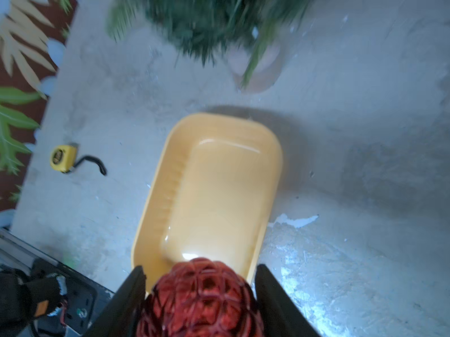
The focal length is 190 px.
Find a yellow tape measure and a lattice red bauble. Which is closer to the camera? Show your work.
Yellow tape measure: at (61, 154), depth ~ 44.6 cm
Lattice red bauble: at (202, 296), depth ~ 7.3 cm
Comparison: 7.3 < 44.6
Closer to the camera: lattice red bauble
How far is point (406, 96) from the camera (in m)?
0.241
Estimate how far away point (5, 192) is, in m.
0.536
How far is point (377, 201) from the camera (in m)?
0.232
